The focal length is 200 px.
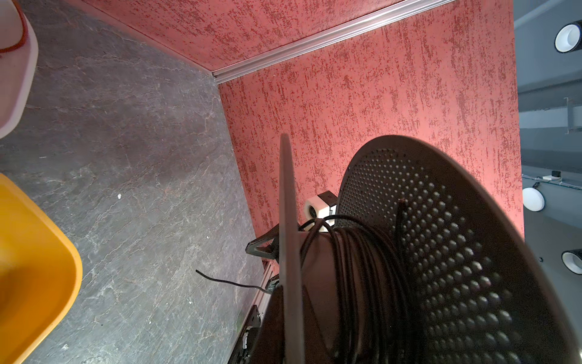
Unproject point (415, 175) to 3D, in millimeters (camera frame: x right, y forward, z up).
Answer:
(62, 100, 3)

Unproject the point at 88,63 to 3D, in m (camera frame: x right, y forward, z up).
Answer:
(-0.313, 0.319, 0.171)

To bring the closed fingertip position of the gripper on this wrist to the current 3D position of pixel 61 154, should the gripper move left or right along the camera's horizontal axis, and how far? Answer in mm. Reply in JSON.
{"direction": "left", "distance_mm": 297}

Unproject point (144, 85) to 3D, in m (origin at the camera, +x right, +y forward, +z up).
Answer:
(-0.293, 0.415, 0.181)

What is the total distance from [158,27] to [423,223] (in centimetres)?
59.8

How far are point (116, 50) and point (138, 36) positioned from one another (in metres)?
0.08

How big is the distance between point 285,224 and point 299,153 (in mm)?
710

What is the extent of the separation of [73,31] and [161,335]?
1.564ft

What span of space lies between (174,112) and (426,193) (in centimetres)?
54.0

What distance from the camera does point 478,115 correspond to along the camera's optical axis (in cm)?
66.1

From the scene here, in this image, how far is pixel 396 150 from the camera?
11.4 cm

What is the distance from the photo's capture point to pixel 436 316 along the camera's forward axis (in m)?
0.09

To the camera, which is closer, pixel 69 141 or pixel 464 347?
pixel 464 347

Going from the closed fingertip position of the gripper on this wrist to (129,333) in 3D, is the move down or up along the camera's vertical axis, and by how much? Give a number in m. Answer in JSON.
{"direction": "down", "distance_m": 0.164}

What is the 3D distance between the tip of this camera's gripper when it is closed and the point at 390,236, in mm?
70

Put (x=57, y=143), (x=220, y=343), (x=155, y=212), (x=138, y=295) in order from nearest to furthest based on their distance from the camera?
(x=57, y=143)
(x=138, y=295)
(x=155, y=212)
(x=220, y=343)

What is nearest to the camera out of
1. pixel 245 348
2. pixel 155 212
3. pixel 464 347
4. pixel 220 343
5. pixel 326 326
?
pixel 464 347

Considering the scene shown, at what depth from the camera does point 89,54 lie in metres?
0.32

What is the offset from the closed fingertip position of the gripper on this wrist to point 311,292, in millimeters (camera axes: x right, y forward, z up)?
(12, 7, -1)

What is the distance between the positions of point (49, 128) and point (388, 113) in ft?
2.63

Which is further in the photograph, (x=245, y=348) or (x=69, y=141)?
(x=245, y=348)

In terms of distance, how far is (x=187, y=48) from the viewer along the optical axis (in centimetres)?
55.3

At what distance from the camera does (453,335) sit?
7.9 cm

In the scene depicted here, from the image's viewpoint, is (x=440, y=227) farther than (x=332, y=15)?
No

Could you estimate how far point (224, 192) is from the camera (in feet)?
2.10

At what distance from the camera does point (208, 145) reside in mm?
600

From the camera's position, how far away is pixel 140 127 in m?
0.39
